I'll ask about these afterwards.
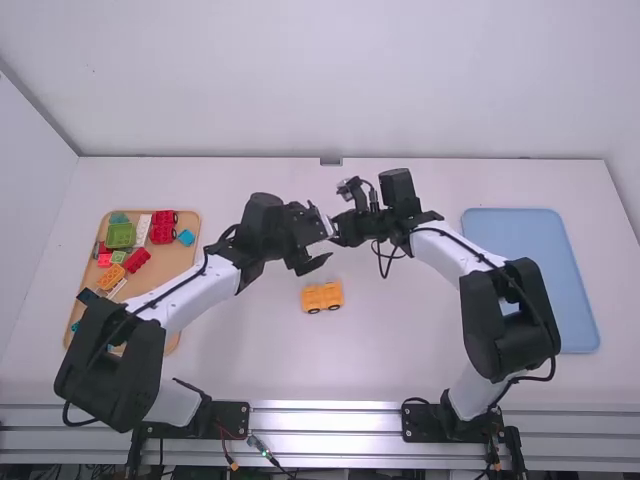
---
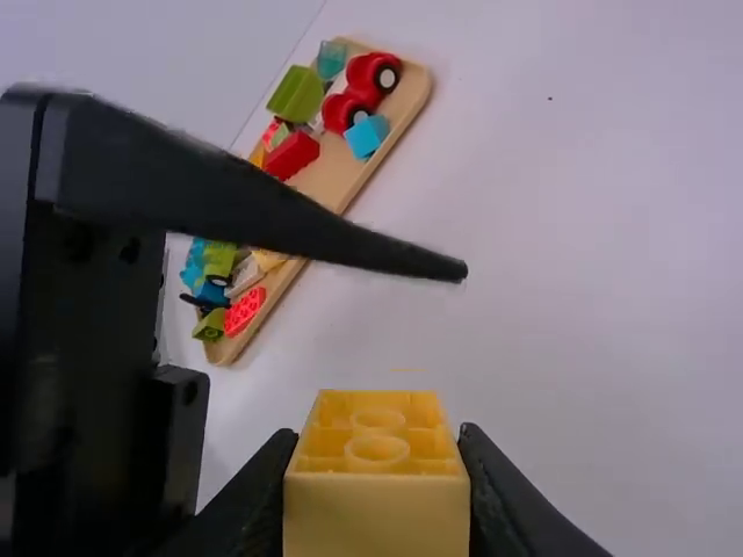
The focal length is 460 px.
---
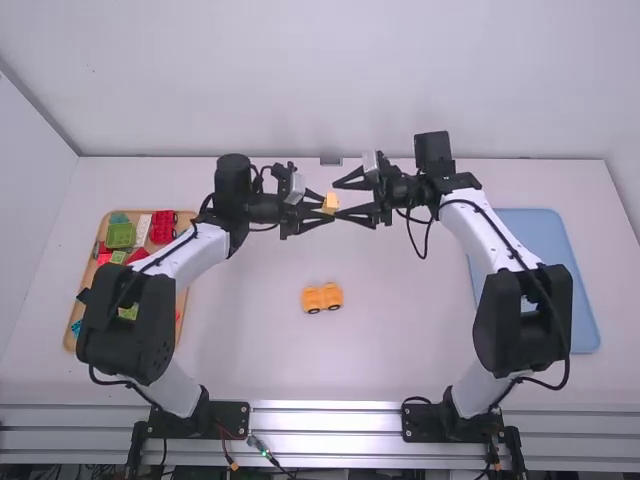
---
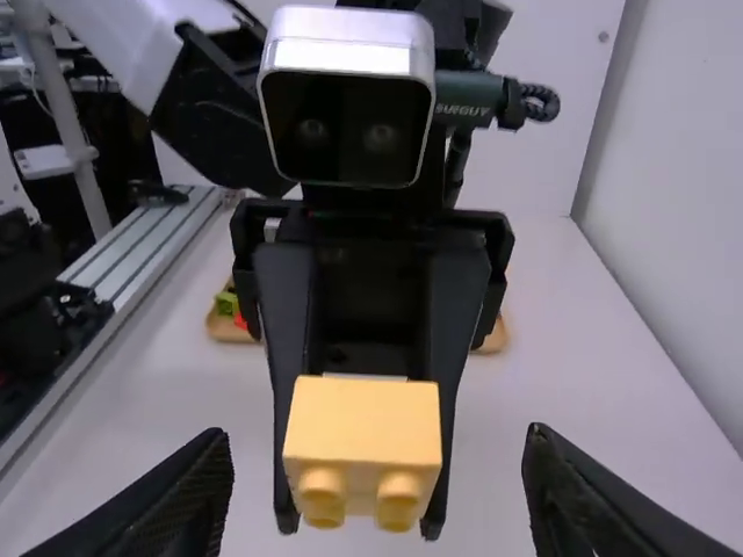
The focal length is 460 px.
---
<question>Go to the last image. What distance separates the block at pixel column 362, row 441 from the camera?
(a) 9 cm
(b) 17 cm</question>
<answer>a</answer>
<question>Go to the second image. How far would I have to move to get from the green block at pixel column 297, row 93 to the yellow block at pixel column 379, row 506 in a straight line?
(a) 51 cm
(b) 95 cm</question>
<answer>a</answer>
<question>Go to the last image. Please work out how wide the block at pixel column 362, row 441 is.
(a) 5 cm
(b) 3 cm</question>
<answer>b</answer>
